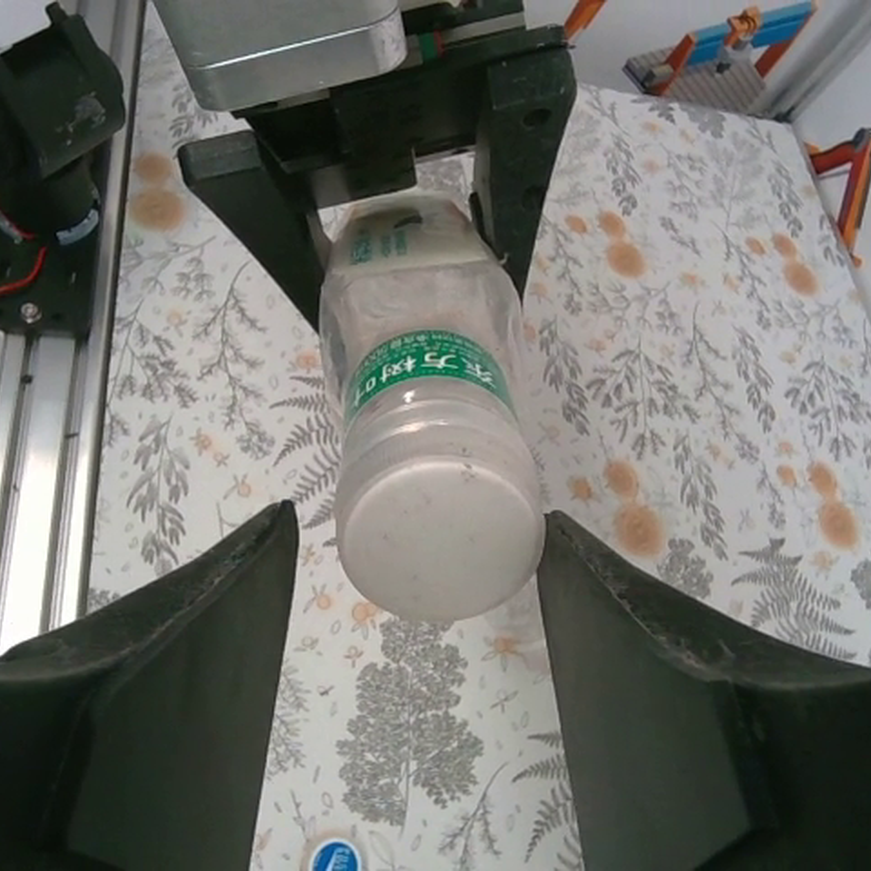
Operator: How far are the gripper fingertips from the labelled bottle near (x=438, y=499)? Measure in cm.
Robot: About 2.3 centimeters.
